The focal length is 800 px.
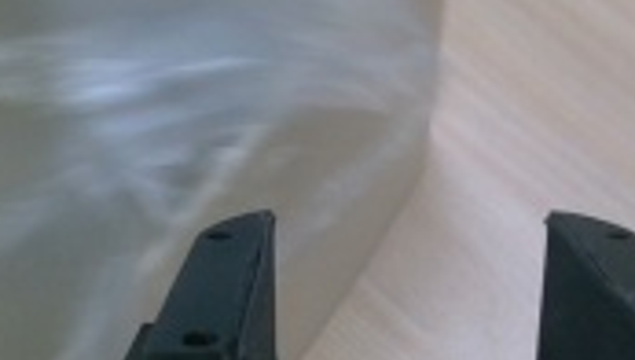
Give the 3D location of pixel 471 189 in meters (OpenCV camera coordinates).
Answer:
(0.053, 0.003, 0.273)

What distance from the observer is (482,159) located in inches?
10.89

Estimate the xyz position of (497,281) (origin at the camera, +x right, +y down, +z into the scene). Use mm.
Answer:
(59, 33, 258)

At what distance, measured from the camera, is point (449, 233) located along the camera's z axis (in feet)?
0.876

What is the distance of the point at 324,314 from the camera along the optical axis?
0.258m

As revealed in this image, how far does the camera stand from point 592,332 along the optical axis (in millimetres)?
87

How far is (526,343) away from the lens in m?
0.249

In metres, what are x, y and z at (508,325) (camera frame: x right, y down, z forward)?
(0.061, 0.047, 0.252)

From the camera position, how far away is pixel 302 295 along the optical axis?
25.3cm

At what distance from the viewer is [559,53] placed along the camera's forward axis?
29.0 centimetres

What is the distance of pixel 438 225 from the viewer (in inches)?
10.58

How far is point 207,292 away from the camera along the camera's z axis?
0.081m

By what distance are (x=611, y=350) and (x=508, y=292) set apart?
178 millimetres
